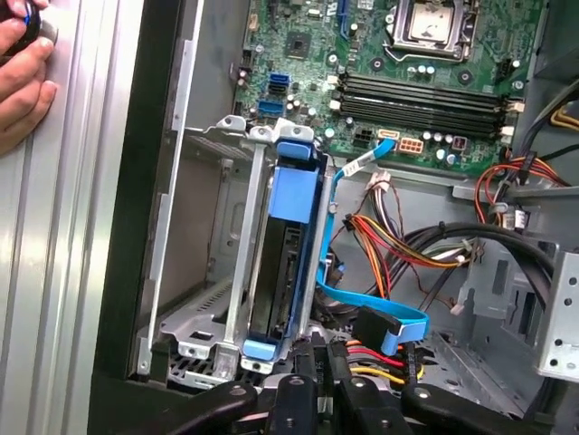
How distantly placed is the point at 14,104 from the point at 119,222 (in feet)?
0.87

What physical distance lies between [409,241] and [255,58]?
0.695 feet

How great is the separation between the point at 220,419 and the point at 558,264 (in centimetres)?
17.1

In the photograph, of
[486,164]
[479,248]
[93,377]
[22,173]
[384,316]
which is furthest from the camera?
[22,173]

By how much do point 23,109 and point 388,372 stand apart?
0.40m

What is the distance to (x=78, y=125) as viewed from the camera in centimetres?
36.5

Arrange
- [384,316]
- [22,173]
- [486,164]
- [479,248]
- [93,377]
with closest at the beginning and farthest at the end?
[384,316] → [93,377] → [479,248] → [486,164] → [22,173]

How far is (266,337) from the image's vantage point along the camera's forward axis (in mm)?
195

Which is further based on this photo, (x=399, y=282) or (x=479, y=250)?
(x=399, y=282)

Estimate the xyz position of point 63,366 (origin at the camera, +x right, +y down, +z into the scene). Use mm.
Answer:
(-242, 155, 380)

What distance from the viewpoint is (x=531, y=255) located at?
221mm

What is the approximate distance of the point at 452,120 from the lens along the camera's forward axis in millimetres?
306

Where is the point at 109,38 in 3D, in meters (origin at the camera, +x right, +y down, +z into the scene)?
(-0.182, -0.185, 0.357)

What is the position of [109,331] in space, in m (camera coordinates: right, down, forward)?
(-0.093, 0.056, 0.182)

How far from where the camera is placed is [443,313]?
0.33 meters

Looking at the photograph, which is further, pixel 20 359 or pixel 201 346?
pixel 20 359

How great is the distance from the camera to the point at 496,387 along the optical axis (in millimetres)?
249

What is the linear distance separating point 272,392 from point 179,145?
0.413ft

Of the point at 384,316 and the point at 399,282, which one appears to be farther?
the point at 399,282

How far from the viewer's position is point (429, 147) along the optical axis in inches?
12.35

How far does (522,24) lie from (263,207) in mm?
287

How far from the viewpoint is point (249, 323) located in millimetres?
197

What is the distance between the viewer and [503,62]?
0.970ft
